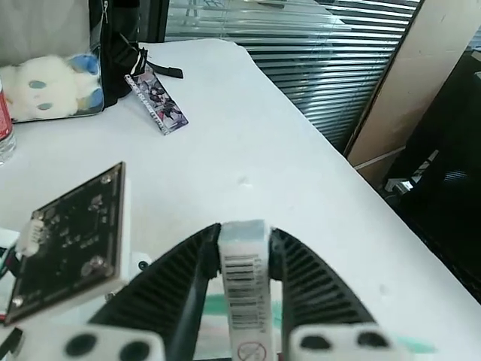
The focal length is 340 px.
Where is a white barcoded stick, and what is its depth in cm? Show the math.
Position in the image: (245, 292)
Endpoints: (224, 291), (269, 290)
Apparent span = sqrt((269 - 224)^2 + (291 - 290)^2) = 45 px
True span: about 1.7 cm
Distance = focal length * true span / apparent span = 340 * 1.7 / 45 = 12.8 cm
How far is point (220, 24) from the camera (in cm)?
73.8
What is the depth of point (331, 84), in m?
1.097
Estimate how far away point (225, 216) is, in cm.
42.9
